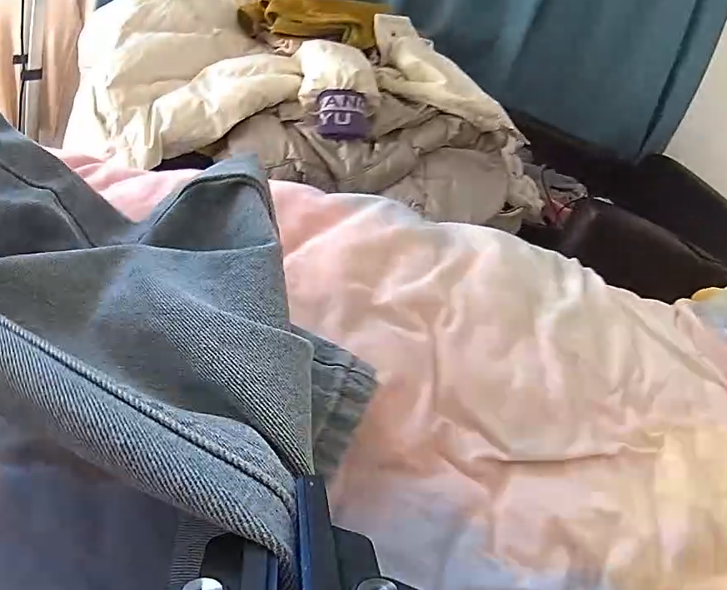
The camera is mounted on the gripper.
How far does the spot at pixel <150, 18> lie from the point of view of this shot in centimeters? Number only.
79.3
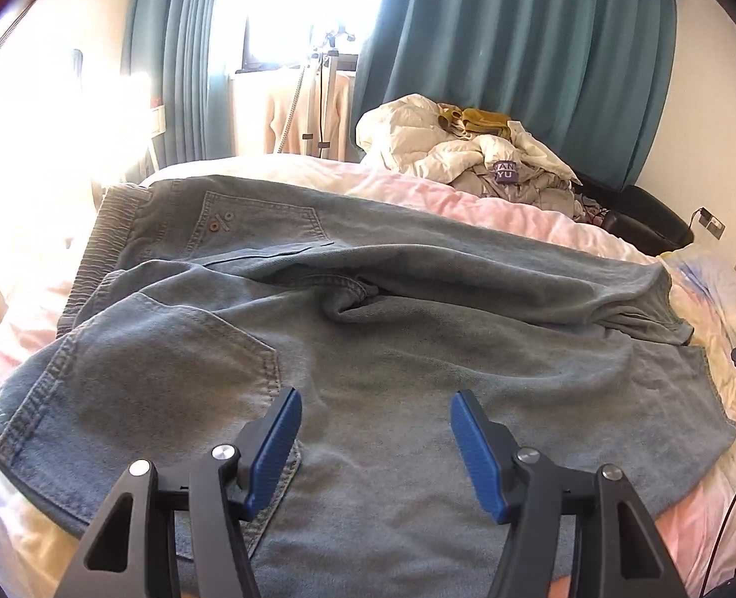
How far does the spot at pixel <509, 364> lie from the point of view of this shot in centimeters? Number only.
24.9
